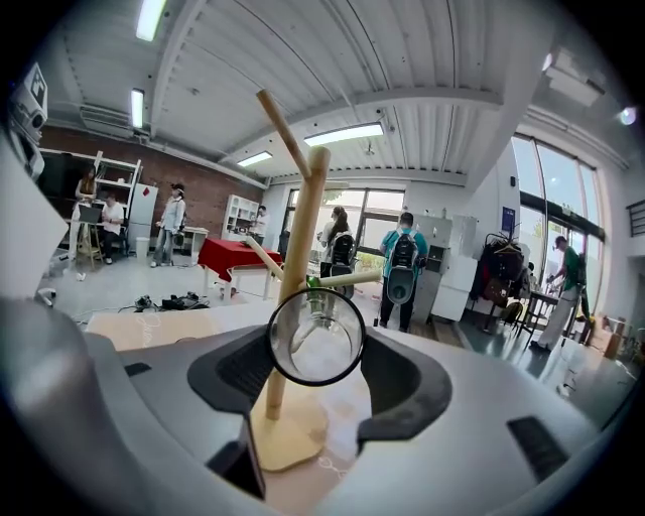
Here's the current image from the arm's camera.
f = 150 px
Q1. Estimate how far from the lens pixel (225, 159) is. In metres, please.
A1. It's roughly 3.249 m from the lens.

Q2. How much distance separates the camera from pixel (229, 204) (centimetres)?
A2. Somewhere near 408.1 cm.

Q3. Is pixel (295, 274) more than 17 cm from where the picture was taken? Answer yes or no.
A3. no

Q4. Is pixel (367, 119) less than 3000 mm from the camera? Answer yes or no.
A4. yes

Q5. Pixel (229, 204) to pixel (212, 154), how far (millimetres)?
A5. Somewhere around 1531 mm.

